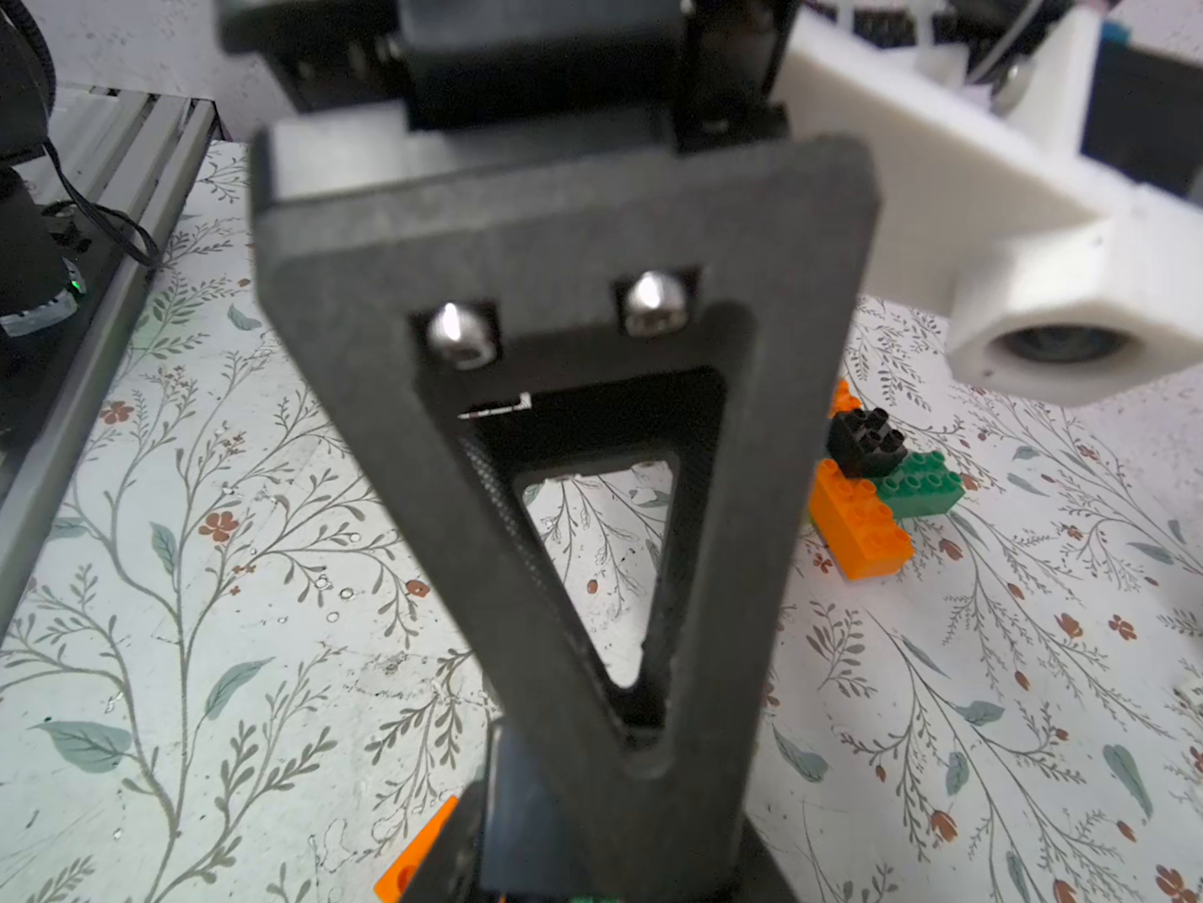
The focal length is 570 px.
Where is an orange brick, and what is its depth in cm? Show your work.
Position in the image: (867, 543)
Edge pixels: (825, 540), (881, 501)
Size in pixels = √((881 - 825)² + (540 - 501)²) = 68 px
True size ≈ 3.7 cm
Depth = focal length · true size / size in pixels = 570 · 3.7 / 68 = 31.0 cm
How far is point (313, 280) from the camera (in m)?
0.06
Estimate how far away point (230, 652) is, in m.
0.23
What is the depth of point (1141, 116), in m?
0.08
